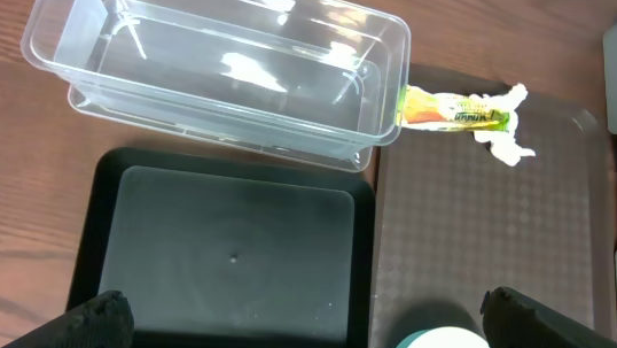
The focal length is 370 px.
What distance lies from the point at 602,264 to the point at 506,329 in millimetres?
484

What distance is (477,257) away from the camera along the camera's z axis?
1.394 feet

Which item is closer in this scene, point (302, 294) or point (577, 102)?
point (302, 294)

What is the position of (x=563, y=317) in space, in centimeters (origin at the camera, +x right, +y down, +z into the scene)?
(5.1, 2.9, 7.4)

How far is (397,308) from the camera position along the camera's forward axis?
0.395 metres

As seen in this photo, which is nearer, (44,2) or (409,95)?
(44,2)

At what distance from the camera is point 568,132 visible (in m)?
0.486

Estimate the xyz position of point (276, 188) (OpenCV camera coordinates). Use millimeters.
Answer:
(-34, 16, 403)

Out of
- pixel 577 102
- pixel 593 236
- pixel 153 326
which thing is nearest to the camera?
pixel 153 326

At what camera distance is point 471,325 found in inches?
16.01

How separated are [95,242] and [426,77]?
1.351ft

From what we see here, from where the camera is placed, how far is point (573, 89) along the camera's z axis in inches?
20.01

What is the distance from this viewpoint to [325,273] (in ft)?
1.286

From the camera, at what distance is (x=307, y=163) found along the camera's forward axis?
0.413 metres

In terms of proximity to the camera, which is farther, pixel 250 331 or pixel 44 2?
pixel 250 331

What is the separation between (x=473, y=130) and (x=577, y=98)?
0.606 feet

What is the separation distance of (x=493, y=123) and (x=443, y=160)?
70 mm

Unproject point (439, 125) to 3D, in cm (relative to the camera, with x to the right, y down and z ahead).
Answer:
(15.4, -5.7, 44.1)

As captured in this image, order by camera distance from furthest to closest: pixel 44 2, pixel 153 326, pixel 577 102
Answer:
pixel 577 102 → pixel 153 326 → pixel 44 2

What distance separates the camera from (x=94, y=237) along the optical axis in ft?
1.156

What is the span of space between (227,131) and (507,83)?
0.368 m

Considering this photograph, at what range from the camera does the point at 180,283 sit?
1.196ft

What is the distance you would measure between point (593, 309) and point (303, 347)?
34.6cm
